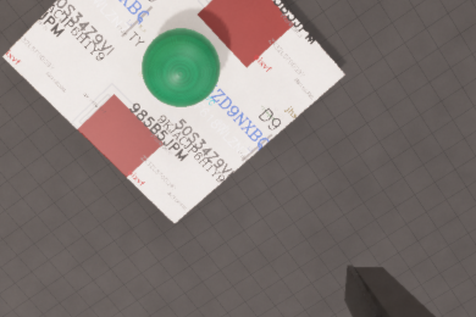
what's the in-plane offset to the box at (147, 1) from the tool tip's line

Just 34 mm to the left and 66 mm up.

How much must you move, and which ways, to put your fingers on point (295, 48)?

99 mm to the right, 25 mm up and 347 mm forward to reach point (295, 48).

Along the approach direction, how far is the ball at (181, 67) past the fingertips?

It's 279 mm.

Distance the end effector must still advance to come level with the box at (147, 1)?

About 344 mm, forward only.

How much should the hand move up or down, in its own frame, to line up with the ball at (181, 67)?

16 mm up in the wrist view.

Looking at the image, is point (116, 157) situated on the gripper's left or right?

Hmm, left.

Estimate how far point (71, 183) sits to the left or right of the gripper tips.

From here, 117 mm to the left.

